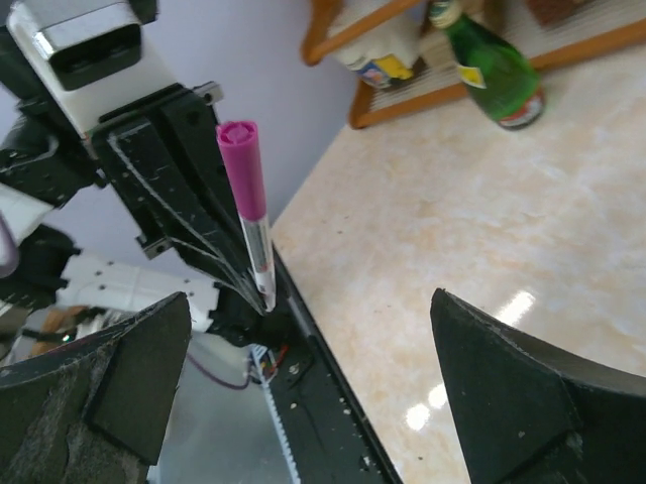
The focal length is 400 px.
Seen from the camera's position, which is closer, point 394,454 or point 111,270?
point 394,454

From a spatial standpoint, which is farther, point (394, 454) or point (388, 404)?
point (388, 404)

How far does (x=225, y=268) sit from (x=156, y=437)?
132 millimetres

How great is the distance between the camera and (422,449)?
0.423m

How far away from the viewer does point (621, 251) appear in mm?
358

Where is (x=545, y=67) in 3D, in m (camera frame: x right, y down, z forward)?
(0.271, -0.217, 0.476)

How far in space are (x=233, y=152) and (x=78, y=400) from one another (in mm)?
73

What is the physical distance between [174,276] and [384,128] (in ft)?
1.407

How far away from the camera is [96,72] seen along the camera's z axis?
18.8 centimetres

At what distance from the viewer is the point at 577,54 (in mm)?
447

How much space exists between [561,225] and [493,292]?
99 millimetres

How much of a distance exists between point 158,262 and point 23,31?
2.417ft

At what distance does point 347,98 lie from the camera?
0.816 meters

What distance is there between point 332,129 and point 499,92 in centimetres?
45.0

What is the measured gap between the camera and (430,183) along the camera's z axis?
1.856 ft

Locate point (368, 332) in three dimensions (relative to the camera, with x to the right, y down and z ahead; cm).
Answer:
(6.3, 11.9, 54.3)

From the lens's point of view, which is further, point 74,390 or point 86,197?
point 86,197

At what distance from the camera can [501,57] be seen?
16.27 inches

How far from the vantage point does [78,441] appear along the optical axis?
3.12 inches

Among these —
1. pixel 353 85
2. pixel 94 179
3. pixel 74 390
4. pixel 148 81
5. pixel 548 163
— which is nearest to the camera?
pixel 74 390

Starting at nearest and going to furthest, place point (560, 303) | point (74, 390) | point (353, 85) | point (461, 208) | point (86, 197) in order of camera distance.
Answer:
1. point (74, 390)
2. point (560, 303)
3. point (461, 208)
4. point (86, 197)
5. point (353, 85)

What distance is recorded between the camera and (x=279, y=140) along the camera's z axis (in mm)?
811

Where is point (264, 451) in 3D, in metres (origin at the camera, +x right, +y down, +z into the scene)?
(-0.088, 0.312, 0.595)
